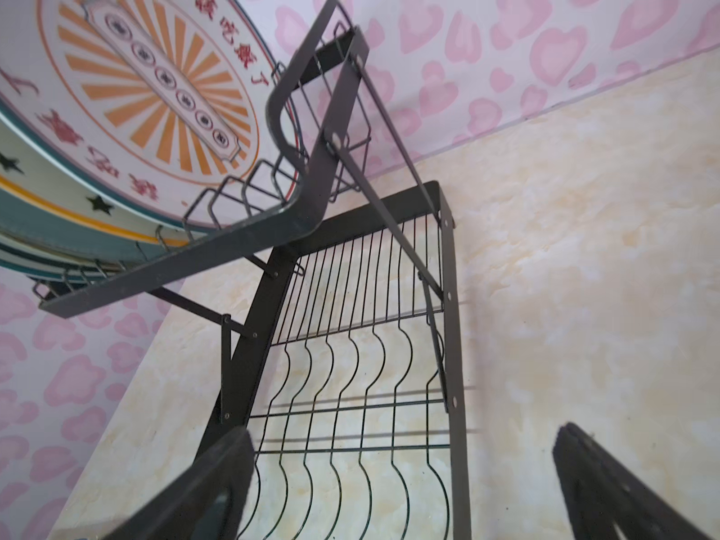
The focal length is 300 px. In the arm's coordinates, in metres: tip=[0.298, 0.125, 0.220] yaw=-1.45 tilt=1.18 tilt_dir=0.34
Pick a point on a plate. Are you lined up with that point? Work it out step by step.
Plate: pixel (132, 88)
Going straight down, the gripper lands at: (519, 490)
Gap right in the image ≈ -0.132 m
Gap up in the image ≈ 0.177 m
Image right, in the arm's axes = (cos(yaw), sin(yaw)) = (cos(-1.45), sin(-1.45)) = (0.121, -0.993)
Image up, in the arm's axes = (-sin(yaw), cos(yaw)) = (0.993, 0.121)
Move = gap right × image right + gap up × image up = -0.132 × (0.121, -0.993) + 0.177 × (0.993, 0.121) = (0.160, 0.152) m
Target = tip + move = (0.298, 0.125) + (0.160, 0.152) = (0.458, 0.277) m
Length of the move = √(0.160² + 0.152²) = 0.221 m
Lined up (within 0.02 m)? 0.221 ≥ 0.02, so no
